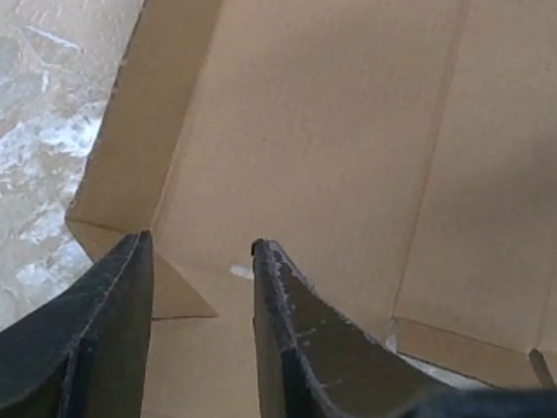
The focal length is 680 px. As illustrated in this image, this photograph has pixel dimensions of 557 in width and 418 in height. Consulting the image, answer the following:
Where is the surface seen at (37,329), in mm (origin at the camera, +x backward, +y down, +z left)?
(-93, 17, 34)

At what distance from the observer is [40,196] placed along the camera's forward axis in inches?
9.00

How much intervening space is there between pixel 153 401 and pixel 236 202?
0.07 metres

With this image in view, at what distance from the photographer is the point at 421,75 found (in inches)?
9.99

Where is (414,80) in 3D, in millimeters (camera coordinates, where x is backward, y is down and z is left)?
(-253, -49, -51)

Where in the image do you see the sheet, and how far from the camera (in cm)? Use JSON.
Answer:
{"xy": [367, 69], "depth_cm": 25.0}

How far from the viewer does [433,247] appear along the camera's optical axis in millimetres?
252

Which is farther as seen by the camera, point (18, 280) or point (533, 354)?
point (533, 354)

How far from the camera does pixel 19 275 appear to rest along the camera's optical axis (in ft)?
0.74

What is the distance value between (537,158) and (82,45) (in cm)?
17.5

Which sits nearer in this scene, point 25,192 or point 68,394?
point 68,394

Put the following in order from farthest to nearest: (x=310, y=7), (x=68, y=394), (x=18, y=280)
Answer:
(x=310, y=7) > (x=18, y=280) > (x=68, y=394)

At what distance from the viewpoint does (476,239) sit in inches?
10.04

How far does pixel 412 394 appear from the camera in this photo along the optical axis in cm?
7.2

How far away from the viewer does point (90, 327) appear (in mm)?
95

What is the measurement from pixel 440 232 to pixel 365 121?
4.9cm

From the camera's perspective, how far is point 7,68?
22.8 centimetres
